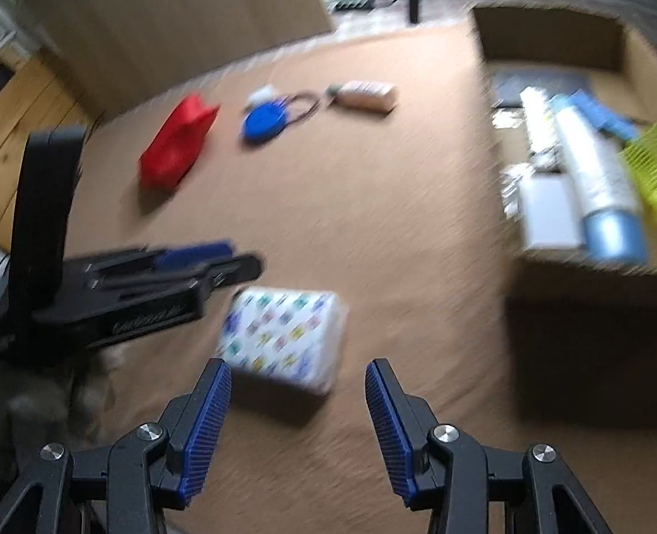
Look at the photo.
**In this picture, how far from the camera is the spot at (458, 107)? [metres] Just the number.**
0.258

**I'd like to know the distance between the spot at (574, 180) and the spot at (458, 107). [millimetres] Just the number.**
131

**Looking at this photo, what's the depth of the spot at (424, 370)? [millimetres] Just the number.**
182

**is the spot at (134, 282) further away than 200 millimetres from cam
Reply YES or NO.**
NO.

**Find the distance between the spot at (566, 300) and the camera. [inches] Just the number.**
5.9

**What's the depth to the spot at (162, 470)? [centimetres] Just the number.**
6.2

